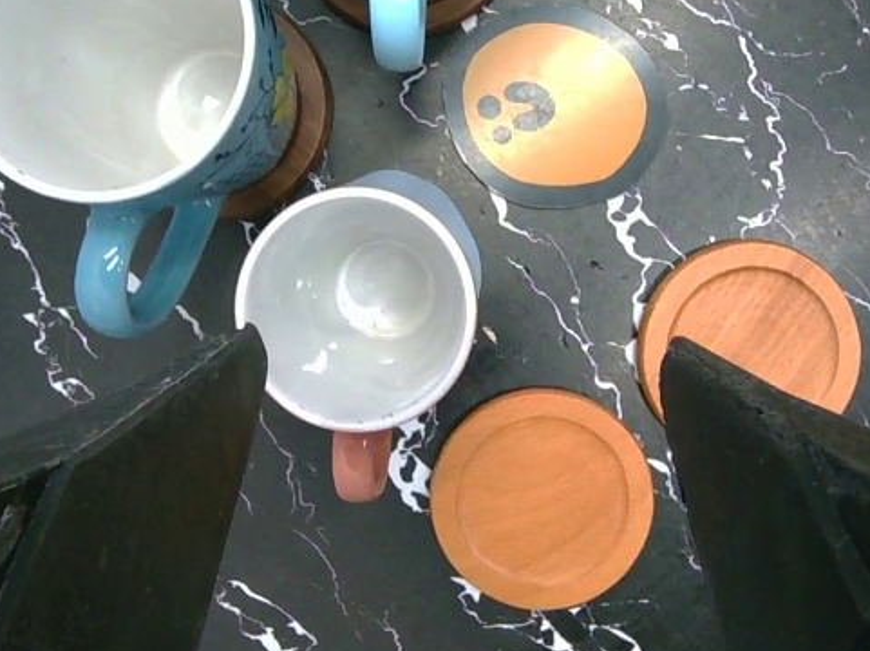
Before I pick it up, is the orange coaster at (x=541, y=481) wider than 1.6 inches?
[1] No [2] Yes
-> 2
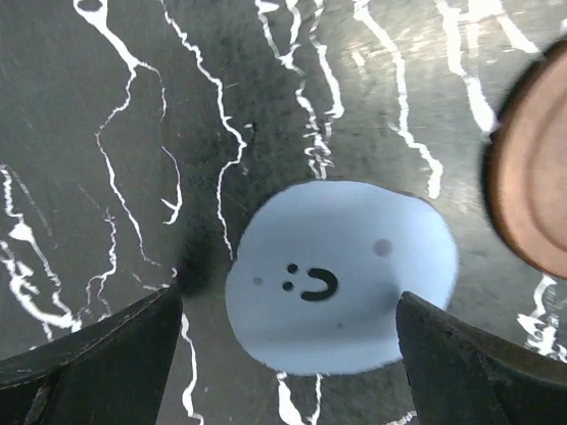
Before I pick it up, is the blue-grey coaster at (x=331, y=252) wider than 2.1 inches?
[1] No [2] Yes
-> 2
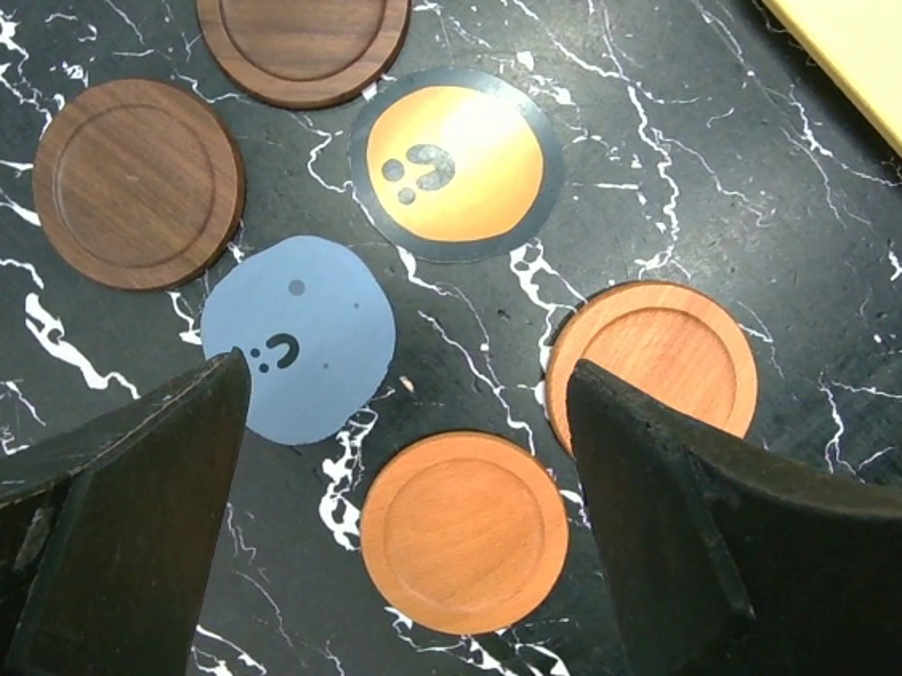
Before I pick it up, is the small orange coaster at (x=463, y=515) wider than 2 inches?
[1] No [2] Yes
-> 2
